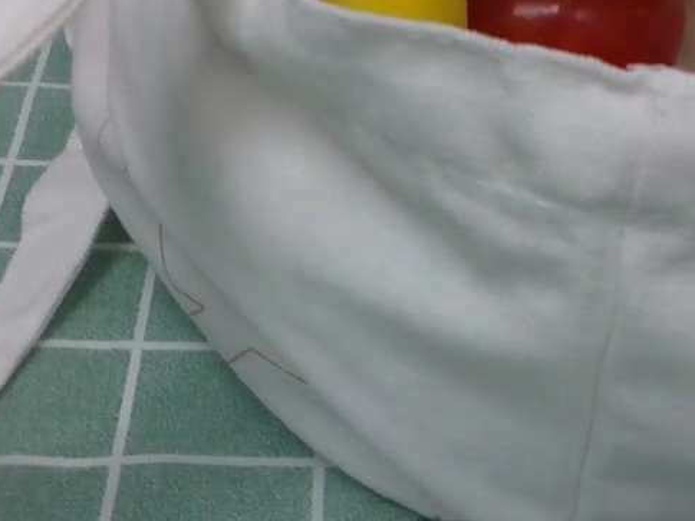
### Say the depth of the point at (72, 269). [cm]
~33.6 centimetres

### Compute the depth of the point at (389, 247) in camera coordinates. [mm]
~220 millimetres

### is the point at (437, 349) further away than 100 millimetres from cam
yes

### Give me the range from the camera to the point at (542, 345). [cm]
~21.4 centimetres

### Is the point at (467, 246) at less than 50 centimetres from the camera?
yes

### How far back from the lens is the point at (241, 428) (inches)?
~11.9 inches

